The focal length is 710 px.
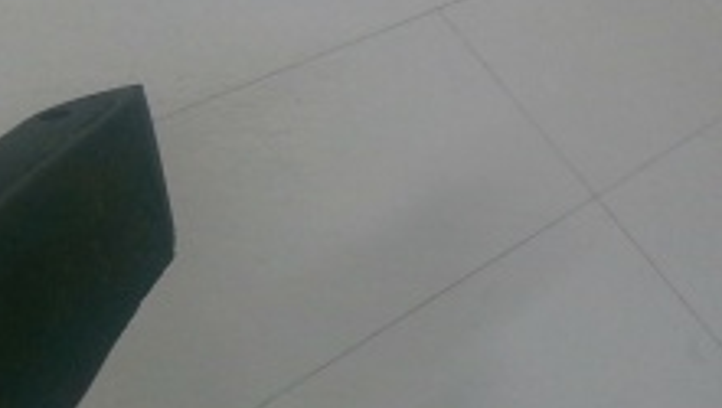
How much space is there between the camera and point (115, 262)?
81 millimetres

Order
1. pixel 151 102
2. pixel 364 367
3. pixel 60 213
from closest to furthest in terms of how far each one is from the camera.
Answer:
pixel 60 213, pixel 364 367, pixel 151 102

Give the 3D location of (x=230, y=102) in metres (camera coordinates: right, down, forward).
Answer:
(-0.040, -0.032, 0.232)

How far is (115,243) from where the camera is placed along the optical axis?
0.08 metres

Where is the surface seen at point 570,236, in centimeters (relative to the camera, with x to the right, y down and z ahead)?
(6.6, 1.0, 21.7)

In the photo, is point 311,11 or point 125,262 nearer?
point 125,262

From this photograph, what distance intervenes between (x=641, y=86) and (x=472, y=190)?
0.08m

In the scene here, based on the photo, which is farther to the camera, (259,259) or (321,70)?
(321,70)

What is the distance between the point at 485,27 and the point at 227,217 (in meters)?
0.12

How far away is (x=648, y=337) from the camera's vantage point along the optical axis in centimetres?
20.3

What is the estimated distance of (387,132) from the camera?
0.23 meters

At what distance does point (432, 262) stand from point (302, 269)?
0.04m

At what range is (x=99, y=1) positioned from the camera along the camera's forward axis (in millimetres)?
247

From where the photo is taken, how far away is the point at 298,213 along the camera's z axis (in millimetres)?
215

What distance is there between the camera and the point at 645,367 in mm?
198

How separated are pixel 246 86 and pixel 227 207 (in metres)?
0.04

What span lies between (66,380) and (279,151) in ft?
0.51

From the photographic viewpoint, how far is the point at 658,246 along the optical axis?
0.715ft

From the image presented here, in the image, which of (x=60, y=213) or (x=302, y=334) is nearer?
(x=60, y=213)

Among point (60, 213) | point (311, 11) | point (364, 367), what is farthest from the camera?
point (311, 11)

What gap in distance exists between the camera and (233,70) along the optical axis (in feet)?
0.78

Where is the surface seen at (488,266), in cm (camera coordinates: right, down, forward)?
(3.9, 1.9, 21.1)

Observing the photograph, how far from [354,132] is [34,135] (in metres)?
0.16
